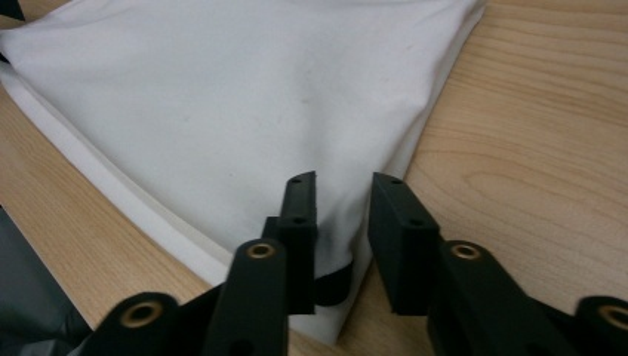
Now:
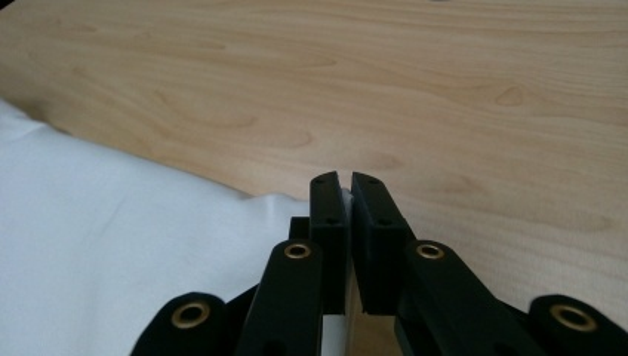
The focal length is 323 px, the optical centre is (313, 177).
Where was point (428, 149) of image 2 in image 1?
out of view
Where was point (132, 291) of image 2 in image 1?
out of view
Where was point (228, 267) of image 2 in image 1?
out of view
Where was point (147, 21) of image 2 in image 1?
out of view
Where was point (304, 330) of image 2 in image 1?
on the gripper
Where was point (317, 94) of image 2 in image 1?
out of view
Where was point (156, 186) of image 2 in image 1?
out of view
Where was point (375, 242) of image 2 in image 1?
on the gripper
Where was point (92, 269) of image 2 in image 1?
out of view
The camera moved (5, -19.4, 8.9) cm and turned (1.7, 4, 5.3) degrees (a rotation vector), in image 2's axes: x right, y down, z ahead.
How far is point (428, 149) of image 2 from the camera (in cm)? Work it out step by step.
In image 1: out of view, so can't triangulate
Estimated depth ≈ 15.9 cm
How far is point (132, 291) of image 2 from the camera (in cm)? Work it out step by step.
In image 1: out of view, so can't triangulate
Estimated depth ≈ 12.5 cm
